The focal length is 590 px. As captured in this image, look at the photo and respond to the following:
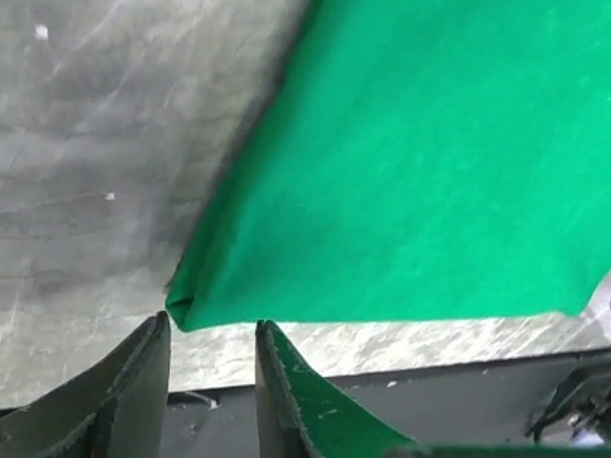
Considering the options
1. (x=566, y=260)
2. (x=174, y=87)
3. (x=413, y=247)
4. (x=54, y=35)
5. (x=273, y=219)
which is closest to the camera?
(x=54, y=35)

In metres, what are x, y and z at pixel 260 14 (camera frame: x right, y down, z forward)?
(-0.010, -0.049, 0.136)

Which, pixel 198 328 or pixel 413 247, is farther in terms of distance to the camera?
pixel 413 247

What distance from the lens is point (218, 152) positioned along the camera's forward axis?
0.154m

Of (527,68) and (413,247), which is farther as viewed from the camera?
(413,247)

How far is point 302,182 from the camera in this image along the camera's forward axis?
0.161 m

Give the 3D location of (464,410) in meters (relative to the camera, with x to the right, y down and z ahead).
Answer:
(0.096, 0.111, 0.365)

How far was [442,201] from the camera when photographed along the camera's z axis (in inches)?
7.74

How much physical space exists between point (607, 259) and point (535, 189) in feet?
0.315

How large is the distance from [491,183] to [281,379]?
0.421 feet

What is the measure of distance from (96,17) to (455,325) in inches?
8.88

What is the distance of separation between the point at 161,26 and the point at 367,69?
0.168ft

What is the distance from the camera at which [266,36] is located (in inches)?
5.53

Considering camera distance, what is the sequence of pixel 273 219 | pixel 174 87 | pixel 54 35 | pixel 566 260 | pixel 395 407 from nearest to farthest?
pixel 54 35 → pixel 174 87 → pixel 273 219 → pixel 566 260 → pixel 395 407

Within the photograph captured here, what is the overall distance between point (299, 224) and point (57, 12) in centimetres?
8.5

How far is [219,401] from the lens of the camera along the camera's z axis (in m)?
0.224

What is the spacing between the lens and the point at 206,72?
138 millimetres

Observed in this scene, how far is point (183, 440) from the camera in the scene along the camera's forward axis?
0.739 ft

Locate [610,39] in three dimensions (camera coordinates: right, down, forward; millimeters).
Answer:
(89, -55, 186)

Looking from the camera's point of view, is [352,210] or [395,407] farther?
[395,407]

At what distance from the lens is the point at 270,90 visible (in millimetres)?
151

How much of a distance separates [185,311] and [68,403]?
0.085 m

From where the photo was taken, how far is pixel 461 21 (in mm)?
153
